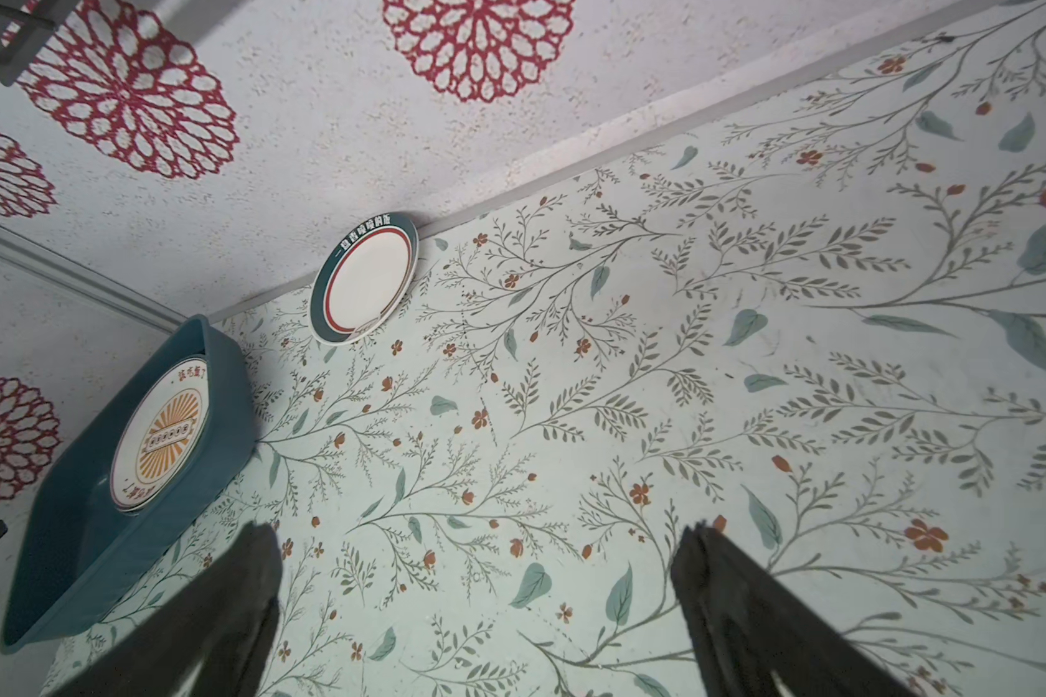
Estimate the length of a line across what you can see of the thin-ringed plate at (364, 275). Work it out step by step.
Real size ≈ 18.1 cm
Opposite edges: (322, 341), (406, 215)
Size in the image = sqrt((406 - 322)^2 + (341 - 215)^2) = 151 px
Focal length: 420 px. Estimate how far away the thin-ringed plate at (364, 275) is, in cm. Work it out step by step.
Distance = focal length * real size / size in the image = 420 * 18.1 / 151 = 50.3 cm
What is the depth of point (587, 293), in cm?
36.9
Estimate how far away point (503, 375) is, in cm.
37.6
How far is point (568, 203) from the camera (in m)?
0.429
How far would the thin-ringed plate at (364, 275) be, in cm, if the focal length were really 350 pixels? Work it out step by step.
Distance = focal length * real size / size in the image = 350 * 18.1 / 151 = 42.0 cm
